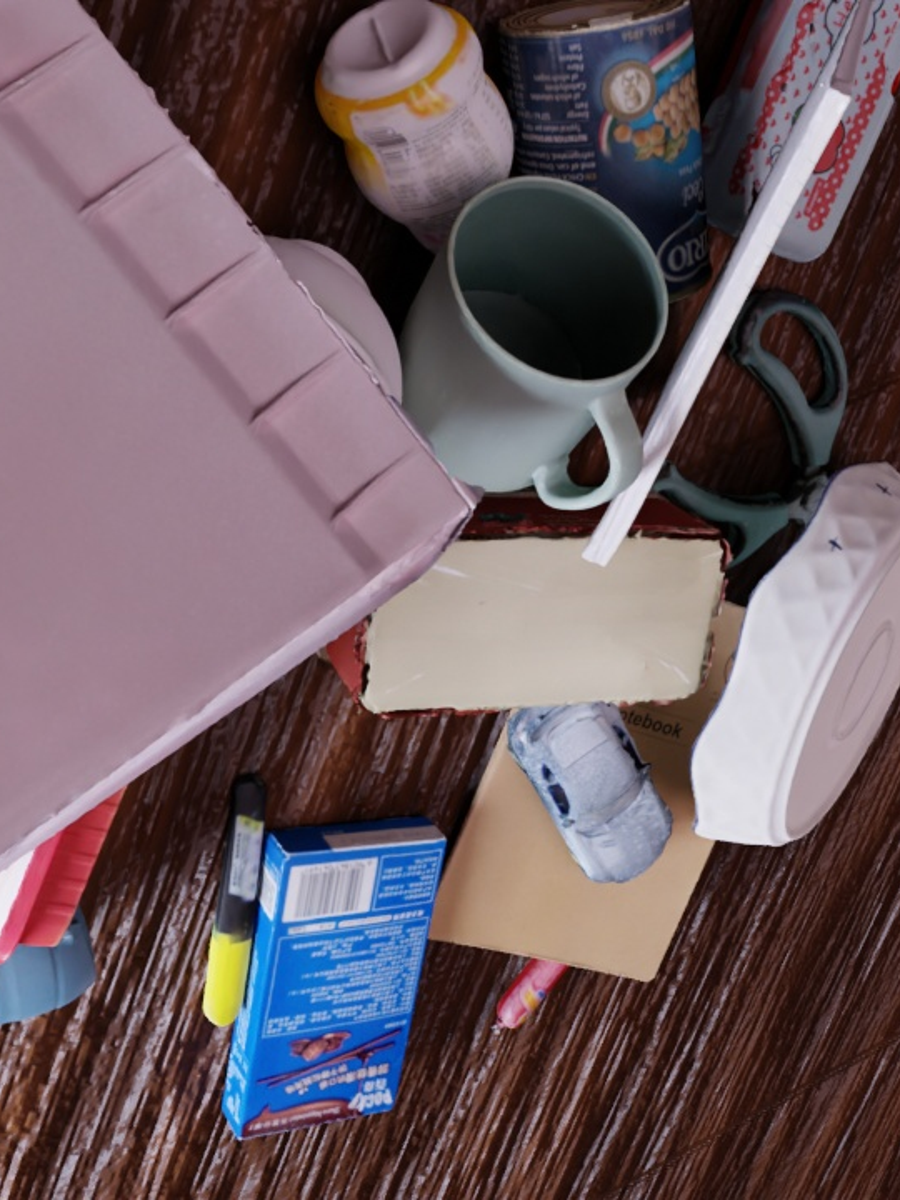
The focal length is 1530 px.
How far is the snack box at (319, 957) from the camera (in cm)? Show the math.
Opposite edges: (356, 822), (305, 1127)
True span ≈ 14.8 cm
Span in the image = √((356 - 305)² + (1127 - 822)²) = 309 px
Depth = focal length · true span / span in the image = 1530 · 14.8 / 309 = 73.3 cm
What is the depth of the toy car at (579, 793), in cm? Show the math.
Opposite edges: (536, 707), (634, 879)
True span ≈ 9.6 cm
Span in the image = √((634 - 536)² + (879 - 707)²) = 198 px
Depth = focal length · true span / span in the image = 1530 · 9.6 / 198 = 74.2 cm
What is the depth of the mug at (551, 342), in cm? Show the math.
Opposite edges: (556, 178), (556, 510)
True span ≈ 12.5 cm
Span in the image = 510 - 178 = 332 px
Depth = focal length · true span / span in the image = 1530 · 12.5 / 332 = 57.6 cm
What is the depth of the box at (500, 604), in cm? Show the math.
Opposite edges: (319, 654), (712, 640)
True span ≈ 17.1 cm
Span in the image = √((712 - 319)² + (654 - 640)²) = 393 px
Depth = focal length · true span / span in the image = 1530 · 17.1 / 393 = 66.6 cm
